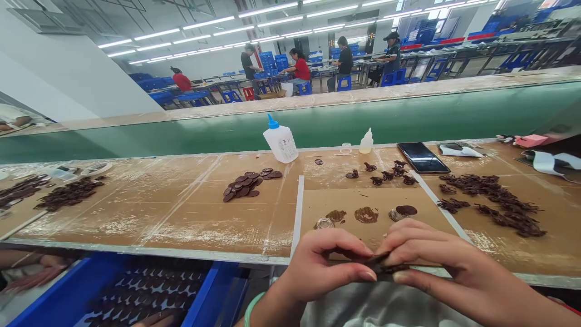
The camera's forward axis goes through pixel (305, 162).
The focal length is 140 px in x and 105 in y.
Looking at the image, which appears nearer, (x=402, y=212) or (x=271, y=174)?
(x=402, y=212)

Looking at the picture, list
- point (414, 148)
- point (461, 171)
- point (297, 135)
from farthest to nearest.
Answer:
point (297, 135) > point (414, 148) > point (461, 171)

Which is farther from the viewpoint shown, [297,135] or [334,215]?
[297,135]

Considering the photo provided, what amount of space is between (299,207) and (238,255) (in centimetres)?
16.6

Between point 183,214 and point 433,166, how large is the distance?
2.270 feet

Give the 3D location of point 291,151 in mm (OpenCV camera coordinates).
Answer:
(-44, -49, 463)

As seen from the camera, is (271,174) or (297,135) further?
(297,135)

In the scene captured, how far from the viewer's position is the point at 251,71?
3.135 m

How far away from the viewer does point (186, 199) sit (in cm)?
42.3

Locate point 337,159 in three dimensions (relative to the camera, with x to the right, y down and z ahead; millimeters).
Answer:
(107, -17, 477)

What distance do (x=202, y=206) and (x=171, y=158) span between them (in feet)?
1.471

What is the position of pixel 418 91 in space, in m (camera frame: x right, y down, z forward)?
(0.757, -0.633, 0.957)

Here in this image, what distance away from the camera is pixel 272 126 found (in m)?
0.386

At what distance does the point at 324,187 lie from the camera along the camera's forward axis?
388 mm

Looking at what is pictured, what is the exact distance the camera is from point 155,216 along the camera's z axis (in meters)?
0.389

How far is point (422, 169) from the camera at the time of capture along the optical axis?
389mm

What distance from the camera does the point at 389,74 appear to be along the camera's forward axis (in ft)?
10.120

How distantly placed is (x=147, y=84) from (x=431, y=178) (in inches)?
474.81

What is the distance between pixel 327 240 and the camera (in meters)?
0.170

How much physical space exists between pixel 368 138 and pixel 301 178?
256mm

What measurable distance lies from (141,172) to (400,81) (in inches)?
195.84

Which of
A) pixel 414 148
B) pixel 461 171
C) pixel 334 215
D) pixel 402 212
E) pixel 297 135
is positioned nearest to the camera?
pixel 402 212

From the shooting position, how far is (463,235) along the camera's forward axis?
0.841ft
